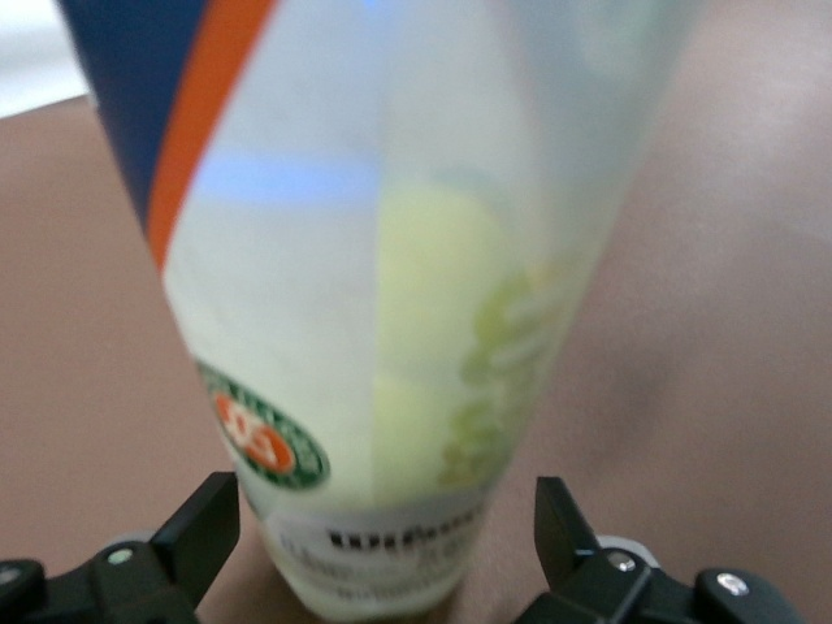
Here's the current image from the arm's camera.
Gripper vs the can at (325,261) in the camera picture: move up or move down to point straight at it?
up

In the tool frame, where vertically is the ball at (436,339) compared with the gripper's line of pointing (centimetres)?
6.6cm up

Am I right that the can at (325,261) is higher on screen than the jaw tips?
yes

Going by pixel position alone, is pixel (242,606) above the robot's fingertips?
no

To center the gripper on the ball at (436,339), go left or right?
right

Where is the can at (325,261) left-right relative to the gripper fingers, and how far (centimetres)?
0.2cm left

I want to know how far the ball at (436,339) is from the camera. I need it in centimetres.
~7.7cm

